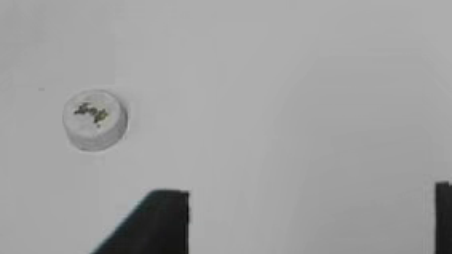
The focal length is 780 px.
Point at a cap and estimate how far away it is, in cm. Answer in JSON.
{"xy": [95, 117], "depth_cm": 38.5}
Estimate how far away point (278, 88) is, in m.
0.41
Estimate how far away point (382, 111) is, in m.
0.41
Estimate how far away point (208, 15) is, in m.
0.44
